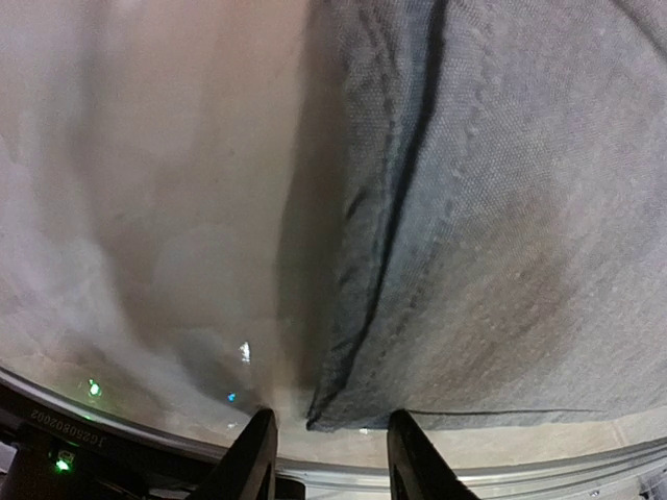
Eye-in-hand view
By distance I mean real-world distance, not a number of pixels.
I'd like to know the distance between point column 207, row 398 and point column 569, row 452. Roughly is fine. -> 7in
please estimate depth for point column 95, row 356
Roughly is fine. -> 3in
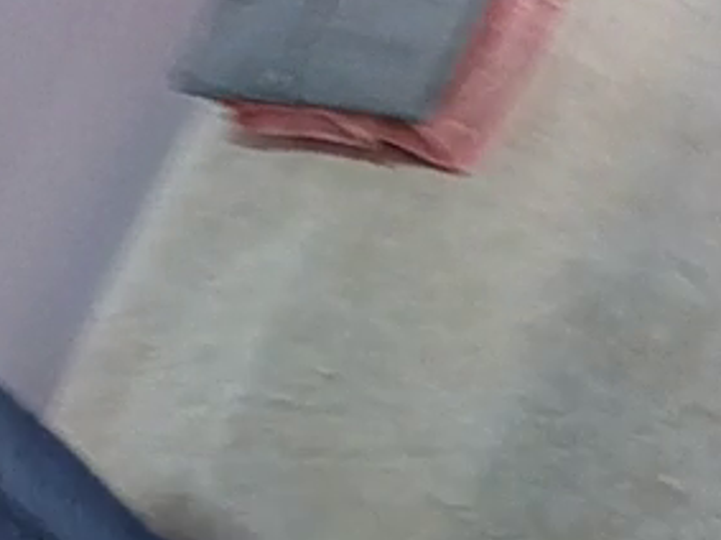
I'd like to know the distance between point column 571, row 452 and point column 454, row 128. Roughly is fine. -> 10in
please estimate depth for point column 571, row 452
Roughly is fine. -> 20in
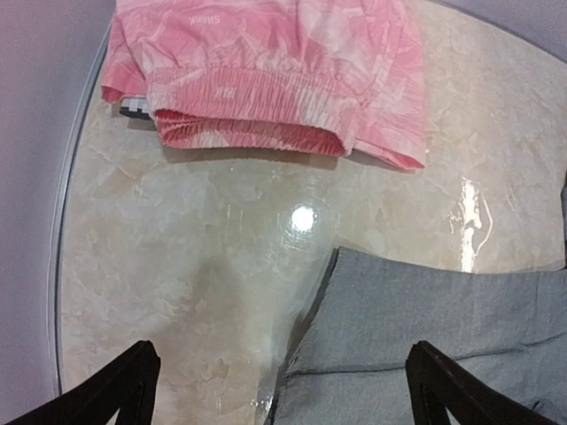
I'd like to know the distance between point column 411, row 182 and point column 456, row 50. Roughly is fine. -> 8in
please estimate depth for point column 411, row 182
Roughly is fine. -> 11in
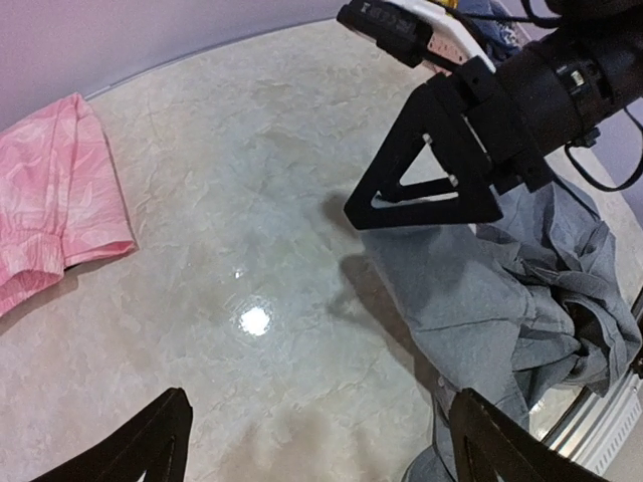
I'd like to know the distance between point column 523, row 209 and point column 206, row 402. Roughly is fine. -> 17in
please estimate depth for point column 206, row 402
Roughly is fine. -> 11in
